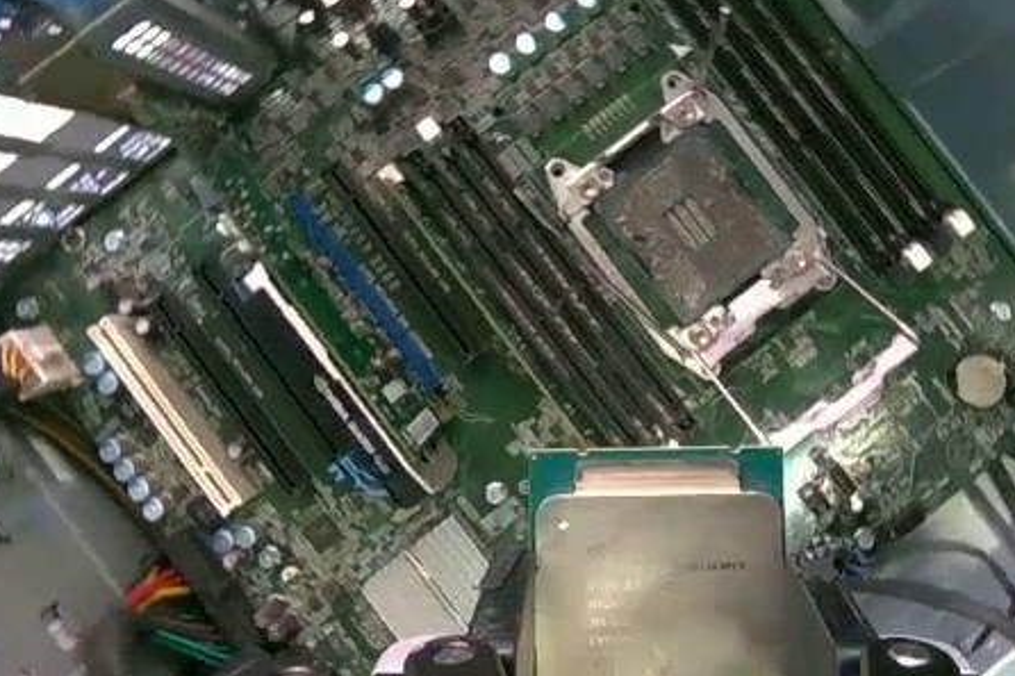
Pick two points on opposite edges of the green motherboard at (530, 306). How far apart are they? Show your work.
True size: about 30.2 cm
Edge pixels: (216, 551), (854, 55)
Apparent size = sqrt((854 - 216)^2 + (551 - 55)^2) = 808 px
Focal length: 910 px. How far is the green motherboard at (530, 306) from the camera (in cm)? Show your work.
Distance from the camera = focal length * true size / apparent size = 910 * 30.2 / 808 = 34.0 cm
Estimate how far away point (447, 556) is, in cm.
33.1
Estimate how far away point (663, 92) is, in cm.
34.5
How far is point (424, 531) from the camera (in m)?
0.336
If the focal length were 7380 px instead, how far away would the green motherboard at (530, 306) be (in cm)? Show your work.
Distance from the camera = focal length * true size / apparent size = 7380 * 30.2 / 808 = 275.8 cm
